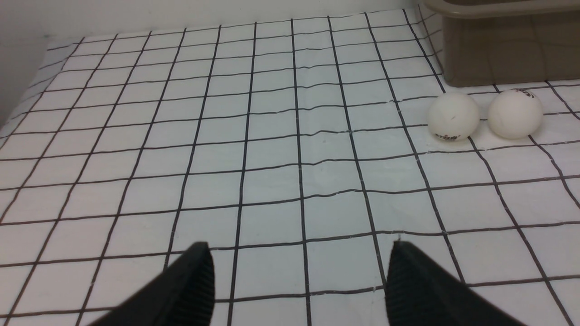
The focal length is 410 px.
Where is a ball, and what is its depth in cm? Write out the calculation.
Location: (454, 110)
Edges: (453, 92), (453, 140)
Size in the image = 140 - 92 = 48 px
Actual size: about 3.9 cm
Distance = focal length * actual size / size in the image = 410 * 3.9 / 48 = 33.3 cm
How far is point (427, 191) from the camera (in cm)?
30.6
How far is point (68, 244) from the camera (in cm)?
29.8
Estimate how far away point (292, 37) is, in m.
0.511
